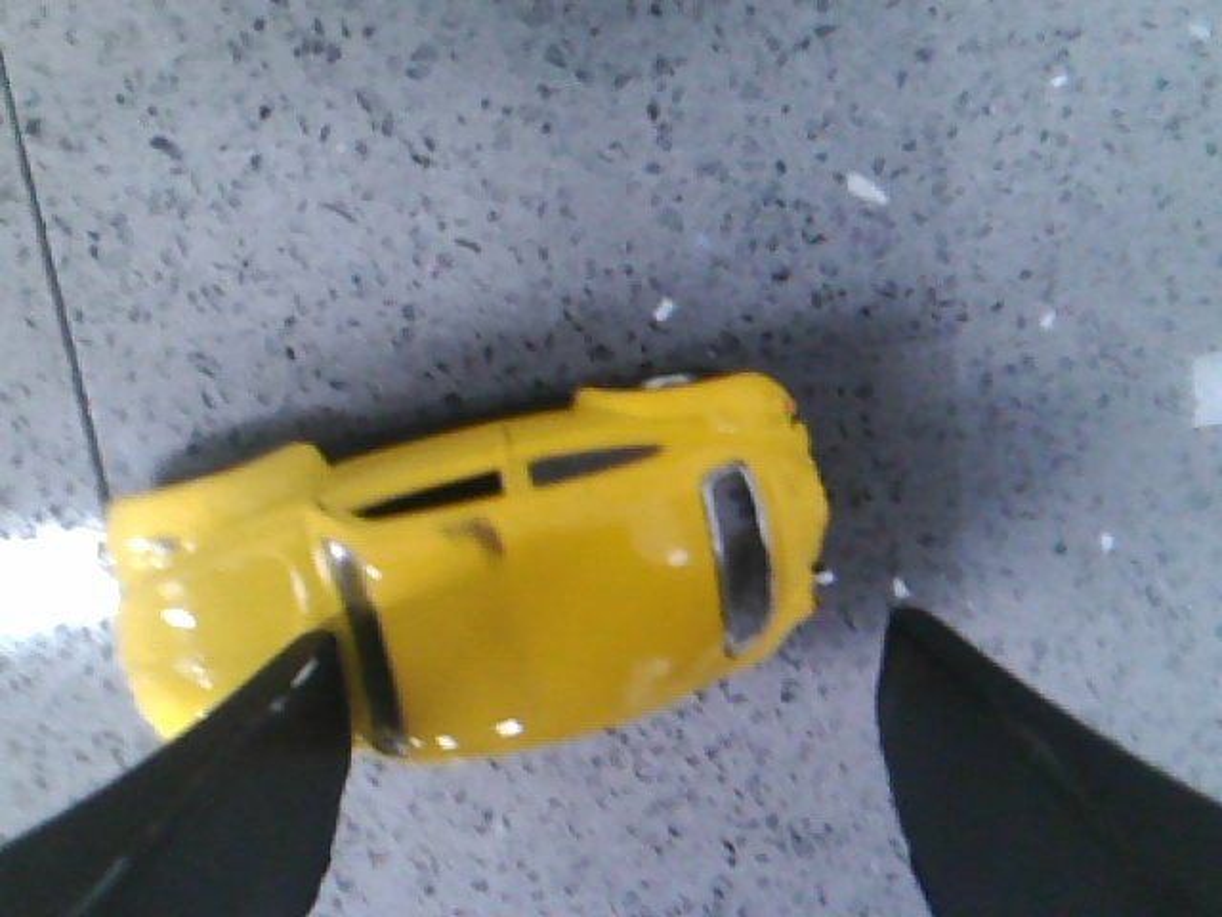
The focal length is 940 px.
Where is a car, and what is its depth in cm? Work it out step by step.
Pixel: (527, 581)
Opposite edges: (121, 651), (828, 516)
Span in the image = sqrt((828 - 121)**2 + (651 - 516)**2) = 720 px
Actual span ~ 9.7 cm
Depth = focal length * actual span / span in the image = 940 * 9.7 / 720 = 12.7 cm
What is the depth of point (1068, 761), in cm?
7.9
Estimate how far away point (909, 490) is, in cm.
16.3
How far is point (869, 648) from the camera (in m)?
0.167
